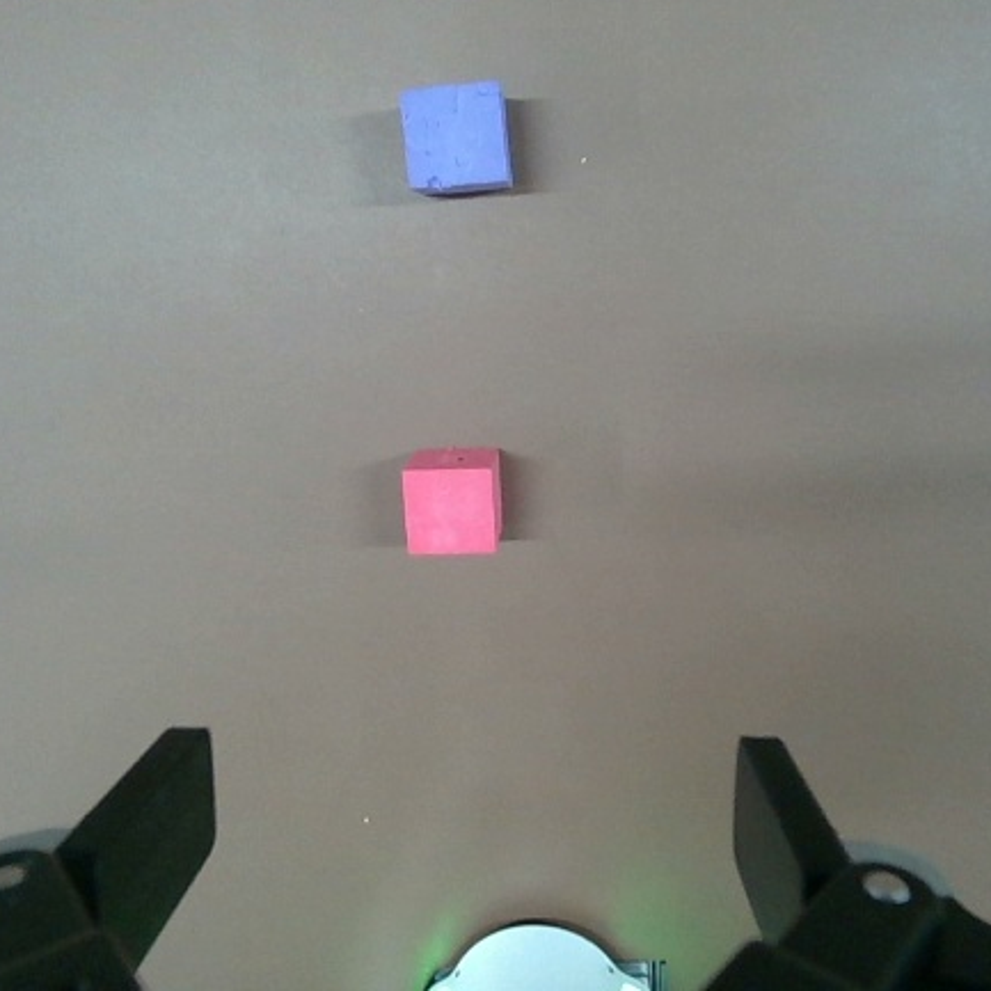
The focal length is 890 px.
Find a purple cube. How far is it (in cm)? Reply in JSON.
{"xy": [458, 136], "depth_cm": 54.0}
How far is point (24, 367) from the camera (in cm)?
64.2
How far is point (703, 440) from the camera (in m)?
0.64
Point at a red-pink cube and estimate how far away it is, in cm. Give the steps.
Location: (452, 502)
Opposite edges: (403, 502), (502, 502)
Apparent size = 502 - 403 = 99 px
Actual size ≈ 6.6 cm
Distance from the camera = focal length · actual size / apparent size = 890 · 6.6 / 99 = 59.3 cm
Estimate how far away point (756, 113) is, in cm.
58.6
